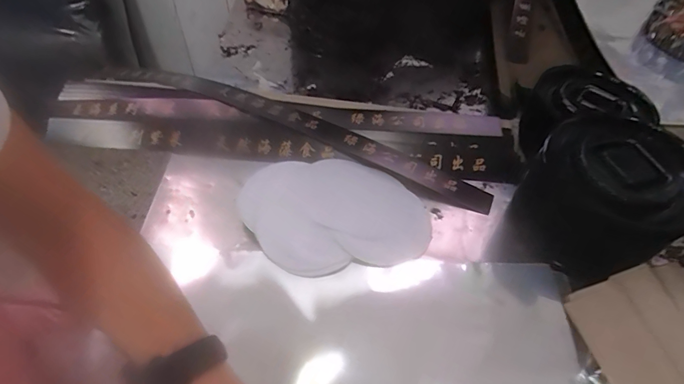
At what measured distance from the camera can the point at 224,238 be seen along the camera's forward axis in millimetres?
478

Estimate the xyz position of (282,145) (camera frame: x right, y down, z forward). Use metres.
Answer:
(-0.083, -0.065, 0.557)

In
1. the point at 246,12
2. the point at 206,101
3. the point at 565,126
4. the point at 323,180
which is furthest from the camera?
the point at 246,12

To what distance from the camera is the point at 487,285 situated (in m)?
0.443

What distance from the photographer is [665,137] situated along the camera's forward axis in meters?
0.430

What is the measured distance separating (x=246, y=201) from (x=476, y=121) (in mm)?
354

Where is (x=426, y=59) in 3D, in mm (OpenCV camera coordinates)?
(154, -242, 728)

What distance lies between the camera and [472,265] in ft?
1.494

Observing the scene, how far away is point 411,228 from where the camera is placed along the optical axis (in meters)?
0.486

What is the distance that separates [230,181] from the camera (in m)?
0.531

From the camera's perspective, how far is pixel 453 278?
0.446 metres

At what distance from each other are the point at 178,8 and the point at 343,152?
116.6 centimetres

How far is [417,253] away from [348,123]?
21.9 cm

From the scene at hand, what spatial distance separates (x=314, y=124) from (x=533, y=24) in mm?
503

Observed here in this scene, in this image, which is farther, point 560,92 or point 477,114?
point 477,114

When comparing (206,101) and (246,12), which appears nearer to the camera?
(206,101)

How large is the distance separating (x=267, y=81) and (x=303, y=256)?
1.147ft

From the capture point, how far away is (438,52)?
0.723 metres

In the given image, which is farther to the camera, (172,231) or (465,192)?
(465,192)

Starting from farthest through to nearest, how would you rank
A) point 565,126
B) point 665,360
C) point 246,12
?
point 246,12
point 565,126
point 665,360

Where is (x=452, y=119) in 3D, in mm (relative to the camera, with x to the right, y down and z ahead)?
(167, -109, 601)

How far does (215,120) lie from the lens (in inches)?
22.95

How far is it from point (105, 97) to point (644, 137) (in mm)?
717
